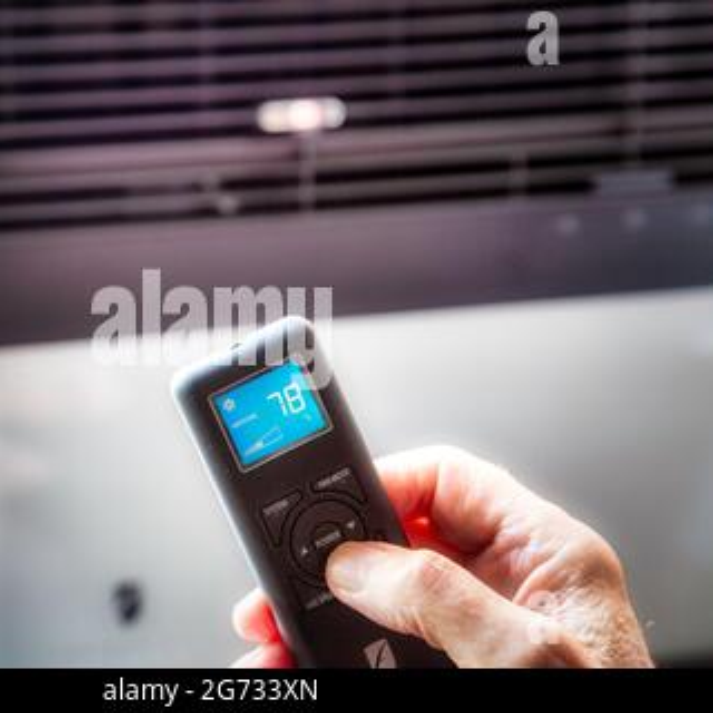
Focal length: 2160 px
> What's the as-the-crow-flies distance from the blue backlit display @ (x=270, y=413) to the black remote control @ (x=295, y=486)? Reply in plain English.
Around 0.9 in.
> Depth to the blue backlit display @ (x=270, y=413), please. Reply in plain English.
24.7 in or so.
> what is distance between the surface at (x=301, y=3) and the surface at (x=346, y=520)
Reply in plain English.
14.5 in
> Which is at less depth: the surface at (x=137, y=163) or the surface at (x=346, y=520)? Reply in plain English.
The surface at (x=346, y=520), it seems.
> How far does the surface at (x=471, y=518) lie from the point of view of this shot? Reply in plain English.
Estimated at 26.6 in.
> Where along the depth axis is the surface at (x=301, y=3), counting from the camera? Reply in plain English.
37.1 in or so.
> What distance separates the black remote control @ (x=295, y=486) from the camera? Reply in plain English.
The camera is 24.9 in from the black remote control @ (x=295, y=486).
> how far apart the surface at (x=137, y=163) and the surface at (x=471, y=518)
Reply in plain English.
~12.8 in
